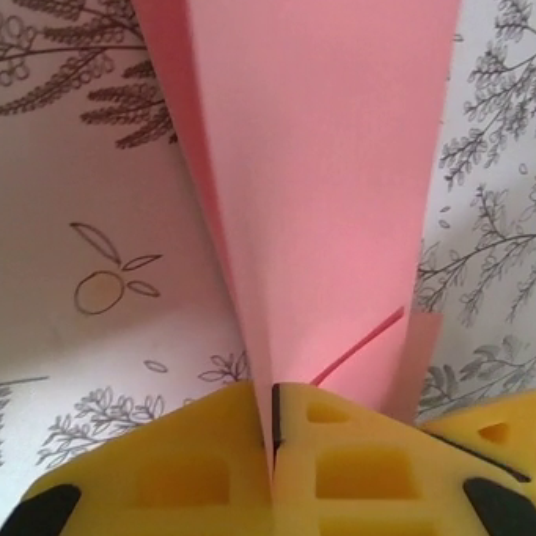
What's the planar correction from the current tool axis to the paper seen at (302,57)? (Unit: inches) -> Right by 0.2 inches and up by 1.8 inches
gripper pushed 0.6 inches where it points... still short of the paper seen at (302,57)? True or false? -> True
